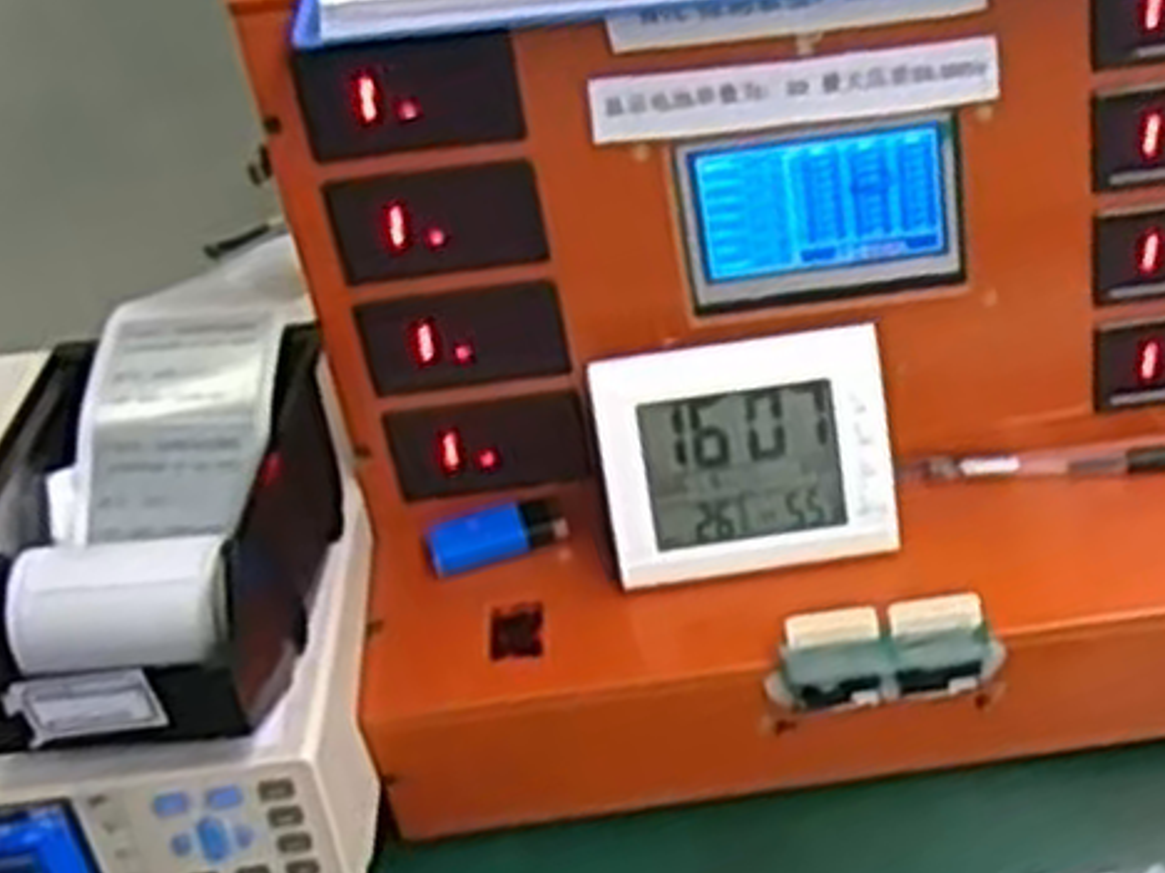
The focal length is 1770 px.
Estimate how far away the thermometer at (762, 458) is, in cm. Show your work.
Edge pixels: (600, 479), (889, 438)
True size ≈ 11.5 cm
Apparent size = √((889 − 600)² + (479 − 438)²) = 292 px
Depth = focal length × true size / apparent size = 1770 × 11.5 / 292 = 69.7 cm
